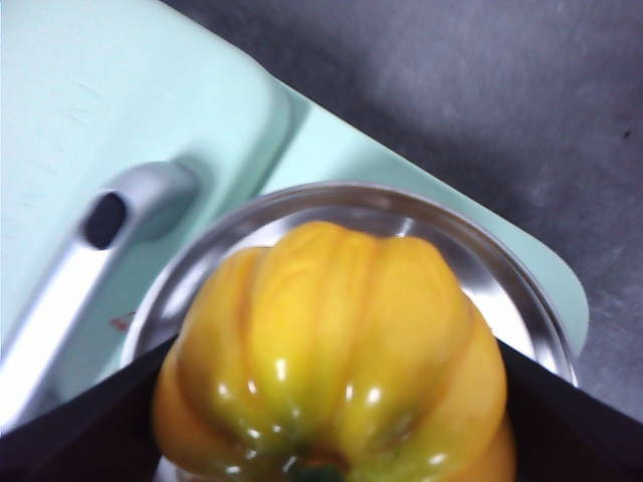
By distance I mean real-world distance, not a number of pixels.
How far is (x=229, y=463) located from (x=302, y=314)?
28 millimetres

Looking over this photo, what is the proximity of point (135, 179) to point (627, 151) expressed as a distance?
0.873 feet

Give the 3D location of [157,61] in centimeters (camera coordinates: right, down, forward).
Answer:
(-7.7, -8.0, 20.4)

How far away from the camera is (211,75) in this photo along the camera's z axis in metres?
0.198

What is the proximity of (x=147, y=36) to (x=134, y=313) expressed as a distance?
0.128 metres

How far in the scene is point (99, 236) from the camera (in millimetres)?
175

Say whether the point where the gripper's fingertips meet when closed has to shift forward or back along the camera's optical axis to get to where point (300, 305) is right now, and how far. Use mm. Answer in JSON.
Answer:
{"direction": "back", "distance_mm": 38}

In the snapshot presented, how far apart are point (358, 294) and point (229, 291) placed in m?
0.027

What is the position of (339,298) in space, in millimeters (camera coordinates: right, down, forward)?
(2, 11, 86)

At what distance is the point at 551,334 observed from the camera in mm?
141

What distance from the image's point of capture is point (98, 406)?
86 mm

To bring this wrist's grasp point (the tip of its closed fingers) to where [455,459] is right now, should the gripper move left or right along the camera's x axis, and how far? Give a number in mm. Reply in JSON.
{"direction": "right", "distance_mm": 21}

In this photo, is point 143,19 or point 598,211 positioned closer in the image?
point 143,19

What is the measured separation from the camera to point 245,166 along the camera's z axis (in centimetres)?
20.0

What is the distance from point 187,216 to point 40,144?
82 millimetres

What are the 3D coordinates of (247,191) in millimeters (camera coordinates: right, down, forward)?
(-38, -22, 211)

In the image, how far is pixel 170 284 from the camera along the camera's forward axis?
156mm

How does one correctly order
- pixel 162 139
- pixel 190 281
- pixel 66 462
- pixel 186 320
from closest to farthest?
pixel 66 462 → pixel 186 320 → pixel 190 281 → pixel 162 139

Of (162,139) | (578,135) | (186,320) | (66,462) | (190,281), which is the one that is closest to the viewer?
(66,462)

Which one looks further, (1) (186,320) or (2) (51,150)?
(2) (51,150)

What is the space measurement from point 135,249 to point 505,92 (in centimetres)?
22.5

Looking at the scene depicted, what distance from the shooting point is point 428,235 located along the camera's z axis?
0.510ft

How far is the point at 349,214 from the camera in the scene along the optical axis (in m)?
0.161

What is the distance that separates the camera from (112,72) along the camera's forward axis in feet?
0.681

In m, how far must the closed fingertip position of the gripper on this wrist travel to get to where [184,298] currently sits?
0.064

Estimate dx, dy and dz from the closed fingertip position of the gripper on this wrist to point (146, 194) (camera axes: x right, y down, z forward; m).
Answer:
(-0.072, -0.047, 0.053)

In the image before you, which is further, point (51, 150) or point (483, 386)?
point (51, 150)
